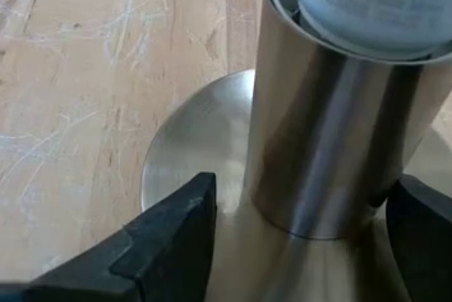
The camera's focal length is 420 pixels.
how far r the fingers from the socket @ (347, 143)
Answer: 1.4 inches
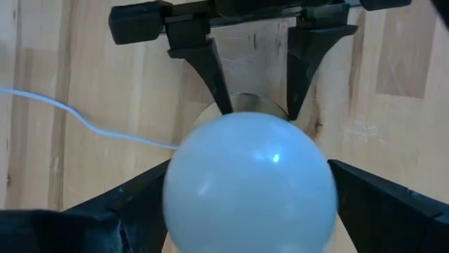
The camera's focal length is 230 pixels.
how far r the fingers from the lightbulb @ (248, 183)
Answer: 1.5 inches
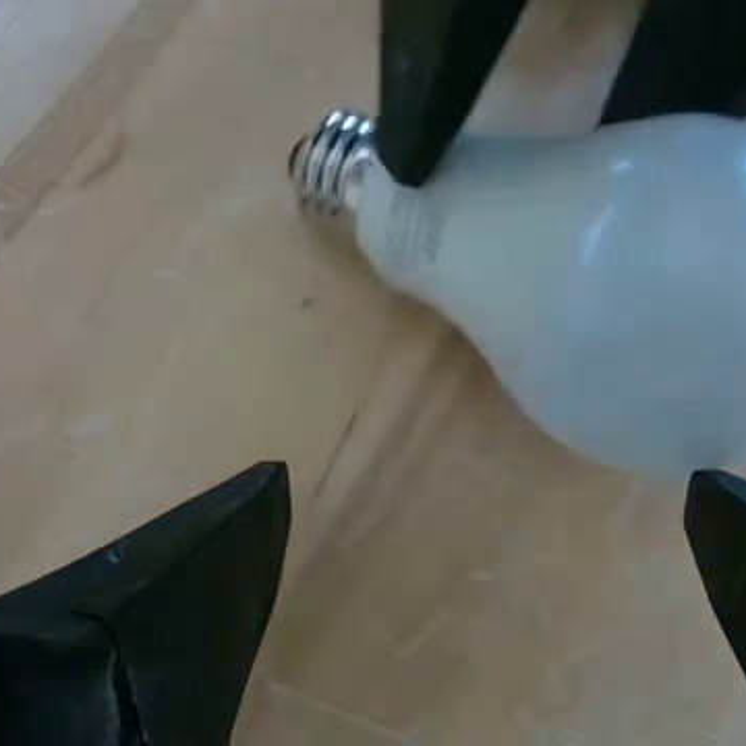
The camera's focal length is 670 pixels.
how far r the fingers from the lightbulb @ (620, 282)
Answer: 1.6 inches
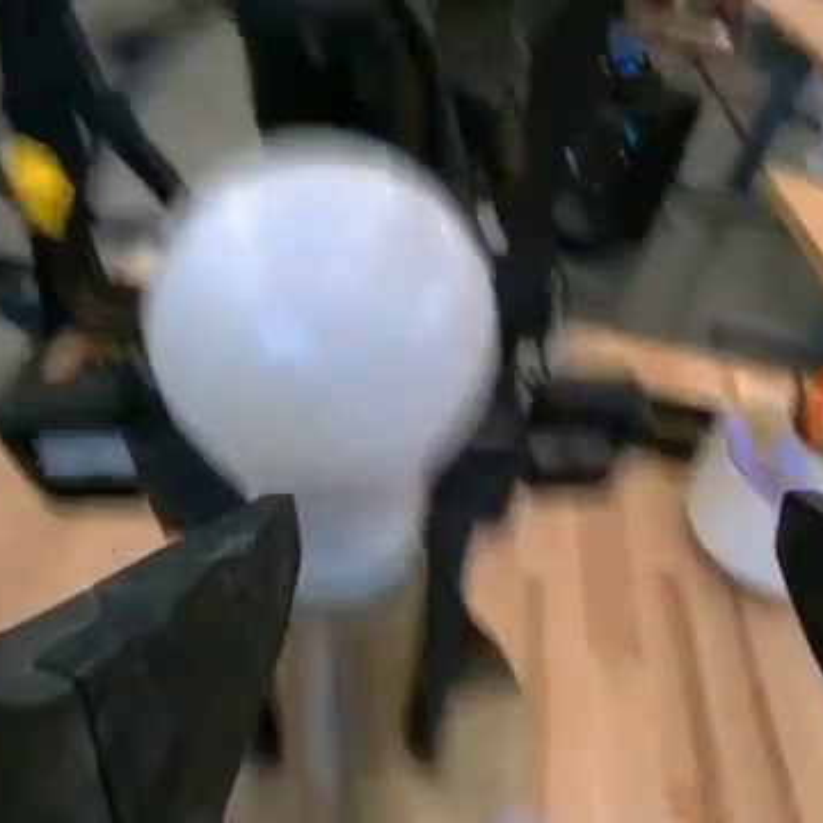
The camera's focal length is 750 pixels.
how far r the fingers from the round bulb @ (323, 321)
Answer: 1.8 inches
